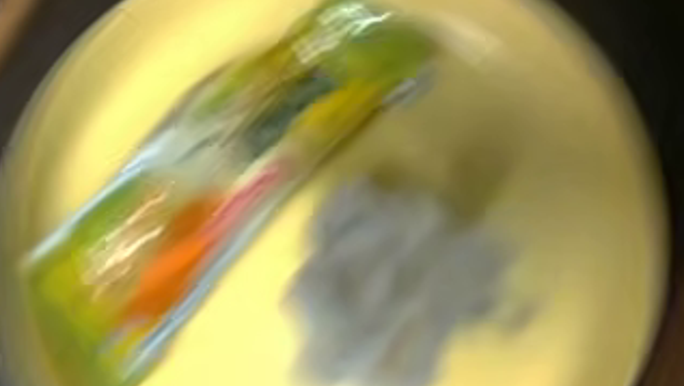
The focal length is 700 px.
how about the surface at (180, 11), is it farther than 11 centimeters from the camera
Yes.

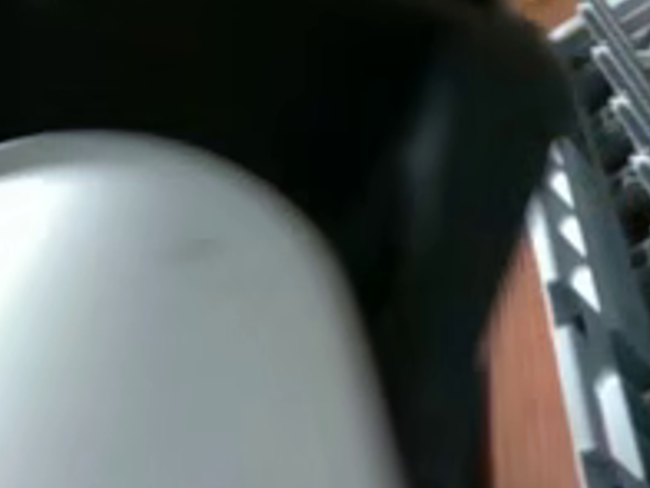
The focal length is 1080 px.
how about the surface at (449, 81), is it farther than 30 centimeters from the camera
No.

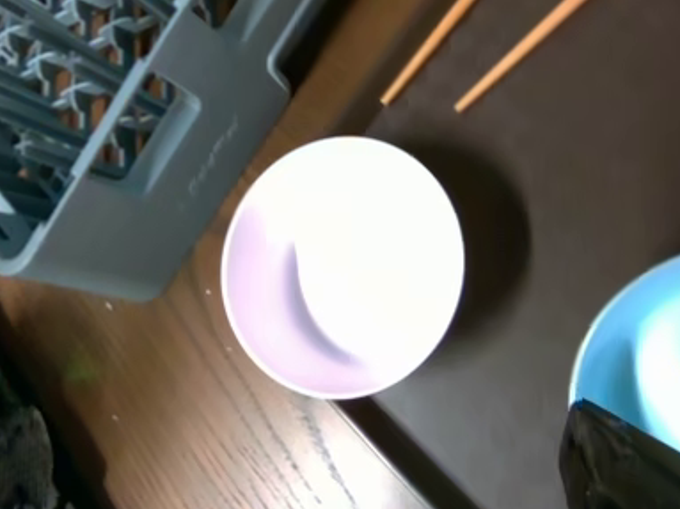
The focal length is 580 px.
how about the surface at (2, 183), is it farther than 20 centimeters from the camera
Yes.

